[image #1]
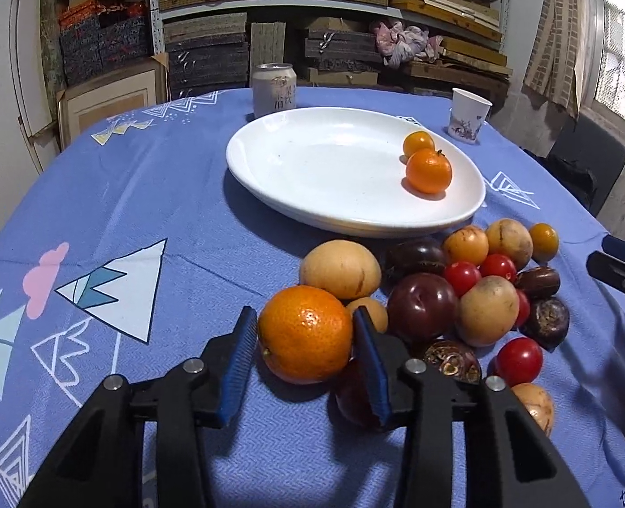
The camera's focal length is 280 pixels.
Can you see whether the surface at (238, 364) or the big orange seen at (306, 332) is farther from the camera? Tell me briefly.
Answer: The big orange seen at (306, 332), by depth.
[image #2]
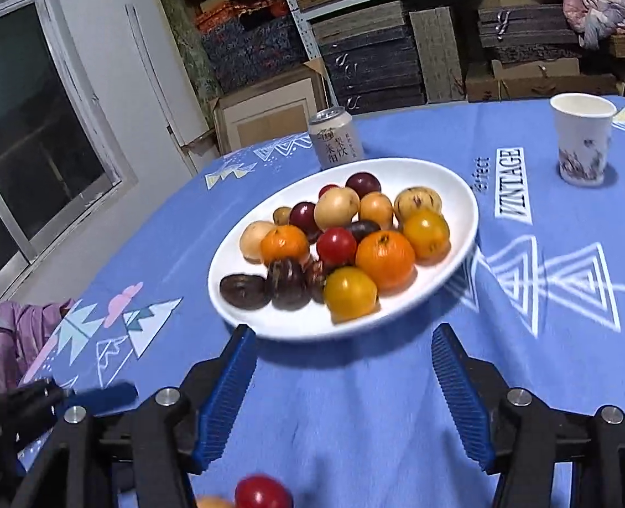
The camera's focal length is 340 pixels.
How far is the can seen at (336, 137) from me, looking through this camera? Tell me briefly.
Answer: Somewhere near 0.432m.
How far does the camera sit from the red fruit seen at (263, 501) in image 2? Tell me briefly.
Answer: About 0.149m from the camera.
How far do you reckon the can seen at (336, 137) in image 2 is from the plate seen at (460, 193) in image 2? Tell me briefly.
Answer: About 0.203m apart.
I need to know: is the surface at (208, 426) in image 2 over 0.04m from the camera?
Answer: yes
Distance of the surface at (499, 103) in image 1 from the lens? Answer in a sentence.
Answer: The depth is 1.294m.
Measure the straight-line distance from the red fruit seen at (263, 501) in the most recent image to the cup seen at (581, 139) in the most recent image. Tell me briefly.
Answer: Around 0.382m.
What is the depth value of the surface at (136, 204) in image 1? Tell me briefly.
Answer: 0.229m or so.
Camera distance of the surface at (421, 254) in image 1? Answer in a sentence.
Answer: It's 0.154m away.
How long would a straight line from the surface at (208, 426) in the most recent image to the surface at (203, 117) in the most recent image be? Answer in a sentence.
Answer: They're about 1.817m apart.
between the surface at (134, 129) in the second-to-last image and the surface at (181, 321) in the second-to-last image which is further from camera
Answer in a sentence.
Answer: The surface at (134, 129) in the second-to-last image is farther.
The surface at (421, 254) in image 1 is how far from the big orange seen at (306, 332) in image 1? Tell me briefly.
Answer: Around 0.087m.
